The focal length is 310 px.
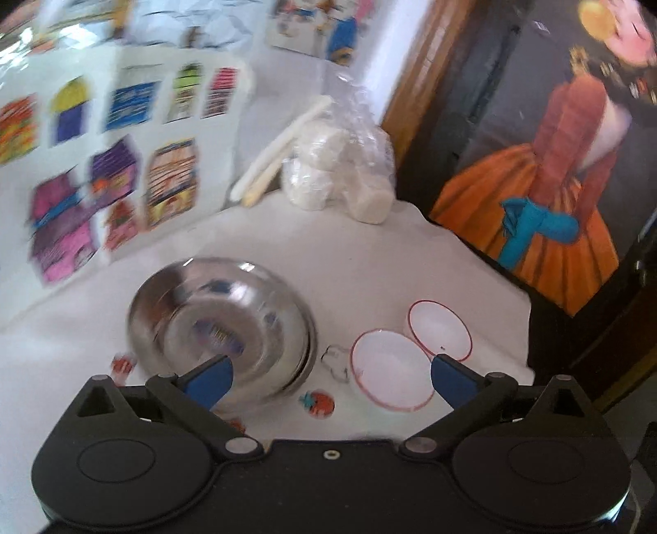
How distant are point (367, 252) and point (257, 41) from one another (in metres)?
0.34

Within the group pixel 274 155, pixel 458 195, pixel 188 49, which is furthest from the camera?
pixel 458 195

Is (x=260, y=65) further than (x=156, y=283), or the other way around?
(x=260, y=65)

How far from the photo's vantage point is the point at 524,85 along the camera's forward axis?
0.56m

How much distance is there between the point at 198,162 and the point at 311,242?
193 mm

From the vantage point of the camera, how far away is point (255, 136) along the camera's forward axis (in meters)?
0.40

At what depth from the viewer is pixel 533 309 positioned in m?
0.86

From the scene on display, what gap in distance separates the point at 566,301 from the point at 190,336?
1038 millimetres

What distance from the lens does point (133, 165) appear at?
250 mm

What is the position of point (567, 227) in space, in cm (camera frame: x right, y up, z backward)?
(68.4, 16.3, -68.5)

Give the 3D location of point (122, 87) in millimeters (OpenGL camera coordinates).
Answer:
(-183, 172, -180)

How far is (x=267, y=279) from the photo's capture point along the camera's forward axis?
0.31m

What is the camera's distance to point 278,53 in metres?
0.32

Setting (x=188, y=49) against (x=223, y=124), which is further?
(x=223, y=124)

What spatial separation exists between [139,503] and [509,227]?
946mm

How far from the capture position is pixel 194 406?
0.242 feet

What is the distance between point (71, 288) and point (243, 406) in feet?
0.75

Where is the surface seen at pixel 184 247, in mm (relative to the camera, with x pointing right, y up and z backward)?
(-178, 43, -342)

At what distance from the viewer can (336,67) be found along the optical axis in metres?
0.42

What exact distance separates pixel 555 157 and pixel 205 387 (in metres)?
0.91

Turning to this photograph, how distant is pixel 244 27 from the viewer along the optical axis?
0.24m

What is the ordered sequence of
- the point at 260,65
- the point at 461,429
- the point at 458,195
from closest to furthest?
the point at 461,429 < the point at 260,65 < the point at 458,195
